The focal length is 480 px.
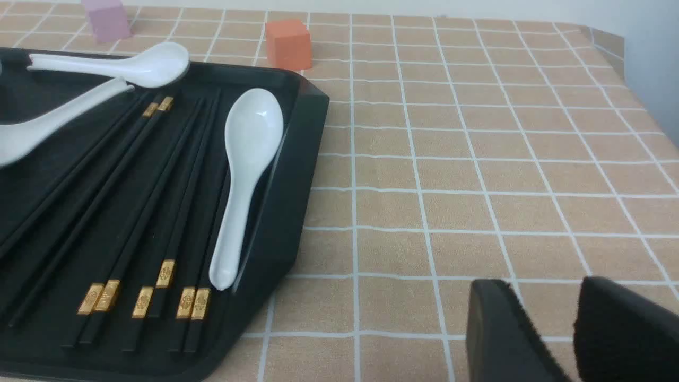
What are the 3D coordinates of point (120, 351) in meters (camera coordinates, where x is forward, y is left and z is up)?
(0.254, 0.115, -0.082)

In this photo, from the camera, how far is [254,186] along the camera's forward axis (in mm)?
334

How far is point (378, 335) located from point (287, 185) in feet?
0.36

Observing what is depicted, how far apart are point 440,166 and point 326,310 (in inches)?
6.49

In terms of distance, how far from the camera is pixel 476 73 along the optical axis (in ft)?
1.65

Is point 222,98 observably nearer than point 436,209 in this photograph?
No

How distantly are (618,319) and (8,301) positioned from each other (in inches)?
11.88

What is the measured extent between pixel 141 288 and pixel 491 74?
0.40 meters

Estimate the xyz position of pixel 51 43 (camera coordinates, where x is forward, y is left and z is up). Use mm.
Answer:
(504, 302, 159)

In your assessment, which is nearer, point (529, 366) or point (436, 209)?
point (529, 366)

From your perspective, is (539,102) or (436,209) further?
(539,102)

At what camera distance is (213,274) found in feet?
0.92

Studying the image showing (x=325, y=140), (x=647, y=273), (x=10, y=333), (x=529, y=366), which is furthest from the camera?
(x=325, y=140)

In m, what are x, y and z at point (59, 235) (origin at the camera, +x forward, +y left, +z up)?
(0.307, 0.178, -0.026)

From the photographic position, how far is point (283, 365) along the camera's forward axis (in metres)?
0.26

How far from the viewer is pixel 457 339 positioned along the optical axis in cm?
27.4

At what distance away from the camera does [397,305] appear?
0.29m

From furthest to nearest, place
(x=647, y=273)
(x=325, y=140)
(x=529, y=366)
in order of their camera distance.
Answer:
(x=325, y=140) > (x=647, y=273) > (x=529, y=366)

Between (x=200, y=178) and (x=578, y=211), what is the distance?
27.9cm

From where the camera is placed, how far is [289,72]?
446 millimetres

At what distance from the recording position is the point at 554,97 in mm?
473

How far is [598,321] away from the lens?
0.11 m

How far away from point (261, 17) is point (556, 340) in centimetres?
47.6
